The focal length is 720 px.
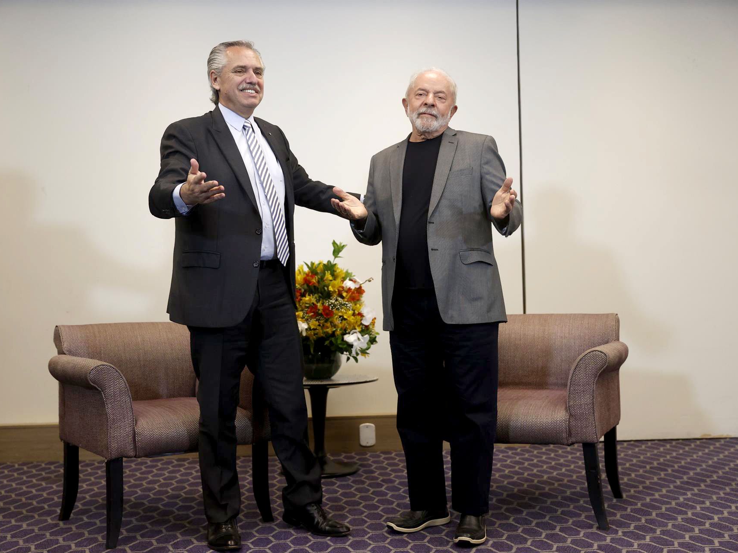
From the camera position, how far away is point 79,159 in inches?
169

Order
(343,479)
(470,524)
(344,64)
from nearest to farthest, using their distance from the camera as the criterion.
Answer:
(470,524), (343,479), (344,64)

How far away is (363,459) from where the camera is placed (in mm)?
4176

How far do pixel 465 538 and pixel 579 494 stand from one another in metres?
0.94

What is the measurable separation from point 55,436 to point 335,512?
2.01 metres

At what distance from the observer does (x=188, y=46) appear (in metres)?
4.36

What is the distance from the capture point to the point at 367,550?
2699 millimetres

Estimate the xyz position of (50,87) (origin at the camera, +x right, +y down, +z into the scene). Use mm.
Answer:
(-1905, -1131, 4275)

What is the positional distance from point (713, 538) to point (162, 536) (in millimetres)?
2146

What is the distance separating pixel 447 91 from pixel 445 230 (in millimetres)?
552

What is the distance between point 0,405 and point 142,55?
2.27 m

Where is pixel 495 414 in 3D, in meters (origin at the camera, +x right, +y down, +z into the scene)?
(0.49, 0.54, 2.80)

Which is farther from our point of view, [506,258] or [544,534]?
[506,258]

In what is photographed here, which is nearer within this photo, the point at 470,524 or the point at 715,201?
the point at 470,524

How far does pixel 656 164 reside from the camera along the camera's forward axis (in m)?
4.49

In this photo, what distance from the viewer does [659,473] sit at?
3717 mm

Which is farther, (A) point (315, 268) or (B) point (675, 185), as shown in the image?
(B) point (675, 185)

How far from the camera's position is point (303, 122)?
174 inches

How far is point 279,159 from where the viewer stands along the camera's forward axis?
9.75 feet

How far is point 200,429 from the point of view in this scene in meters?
2.80

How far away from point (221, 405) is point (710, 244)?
129 inches

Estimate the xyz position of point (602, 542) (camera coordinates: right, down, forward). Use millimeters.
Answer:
(890, 1014, 2745)

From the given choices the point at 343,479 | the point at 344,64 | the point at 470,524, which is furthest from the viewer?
the point at 344,64
